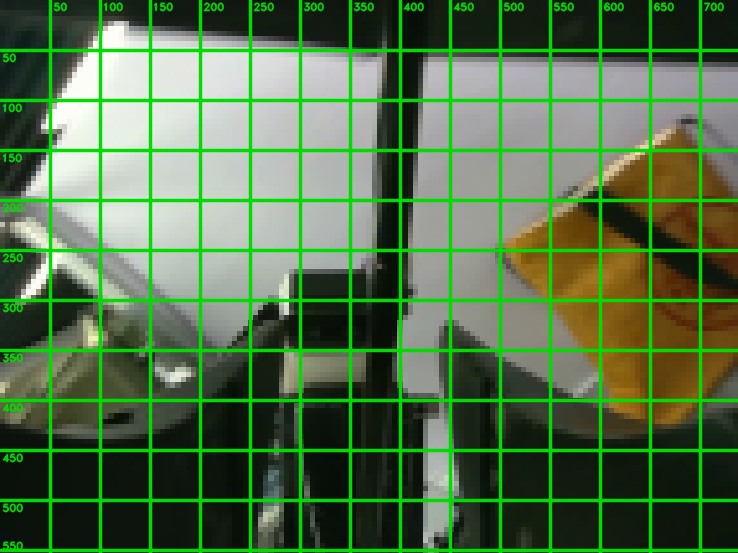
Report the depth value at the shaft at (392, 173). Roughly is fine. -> 11 cm
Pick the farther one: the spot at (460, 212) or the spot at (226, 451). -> the spot at (460, 212)
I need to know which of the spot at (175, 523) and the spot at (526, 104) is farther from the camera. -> the spot at (526, 104)
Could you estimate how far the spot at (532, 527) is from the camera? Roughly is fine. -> 7 cm
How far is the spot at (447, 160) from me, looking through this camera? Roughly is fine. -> 72 cm
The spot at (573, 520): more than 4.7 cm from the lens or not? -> yep
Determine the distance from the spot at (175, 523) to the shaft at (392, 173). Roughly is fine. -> 8 cm
